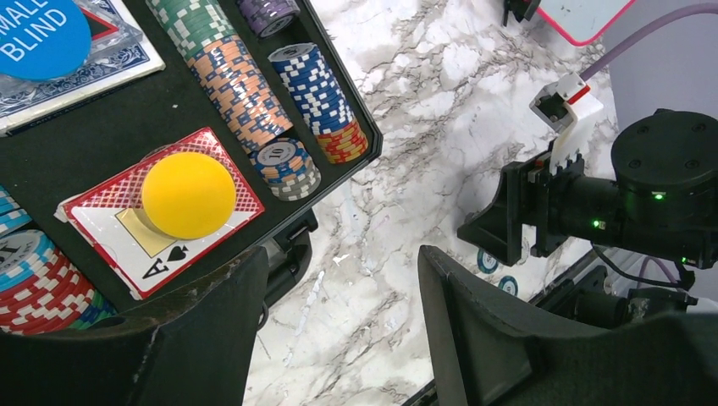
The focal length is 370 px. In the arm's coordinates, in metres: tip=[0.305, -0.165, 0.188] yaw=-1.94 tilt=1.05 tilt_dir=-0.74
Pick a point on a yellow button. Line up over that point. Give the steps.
Yellow button: at (188, 186)
Going straight down, the gripper lands at: (236, 244)
Error right in the picture ~ -0.047 m
Error up in the picture ~ 0.035 m
Picture right, in the arm's axes = (cos(yaw), sin(yaw)) = (cos(-1.94), sin(-1.94)) = (-0.361, -0.933)
Picture up, in the arm's axes = (-sin(yaw), cos(yaw)) = (0.933, -0.361)
Move = error right * picture right + error up * picture up = -0.047 * (-0.361, -0.933) + 0.035 * (0.933, -0.361) = (0.050, 0.031) m
Goal = tip + move = (0.305, -0.165) + (0.050, 0.031) = (0.355, -0.134) m
Distance to move = sqrt(0.050**2 + 0.031**2) = 0.059 m
Lined up before moving (within 0.02 m)? 0.059 >= 0.02, so no
